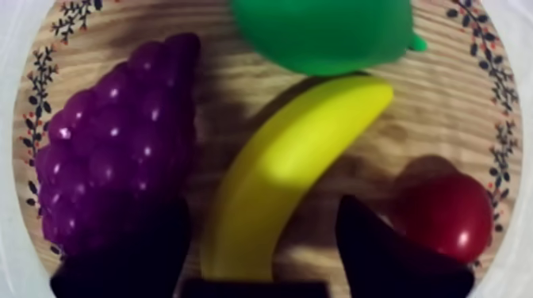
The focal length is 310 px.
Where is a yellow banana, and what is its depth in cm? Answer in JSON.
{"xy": [293, 174], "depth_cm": 11.4}
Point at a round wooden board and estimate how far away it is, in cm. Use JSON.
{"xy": [448, 103], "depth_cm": 14.1}
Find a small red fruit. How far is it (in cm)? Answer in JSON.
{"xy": [444, 215], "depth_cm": 11.7}
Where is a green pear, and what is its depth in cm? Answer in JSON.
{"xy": [325, 32], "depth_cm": 9.5}
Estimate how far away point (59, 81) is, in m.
0.131
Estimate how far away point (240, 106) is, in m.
0.142
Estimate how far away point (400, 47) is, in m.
0.111
